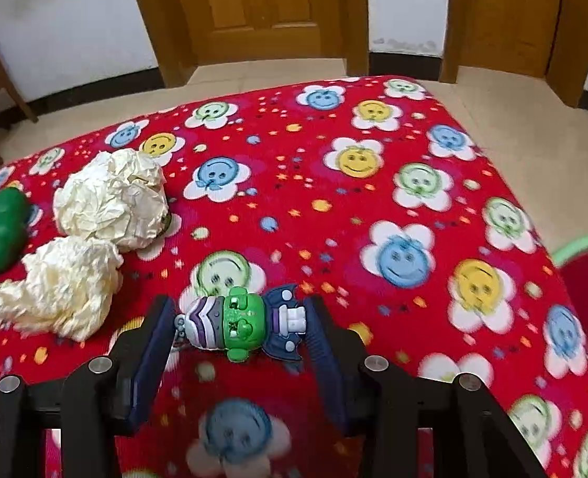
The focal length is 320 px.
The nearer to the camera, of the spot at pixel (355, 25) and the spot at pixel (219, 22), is the spot at pixel (355, 25).
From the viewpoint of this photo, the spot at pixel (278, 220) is 17 cm away.
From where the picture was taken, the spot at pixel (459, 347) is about 12 cm away.
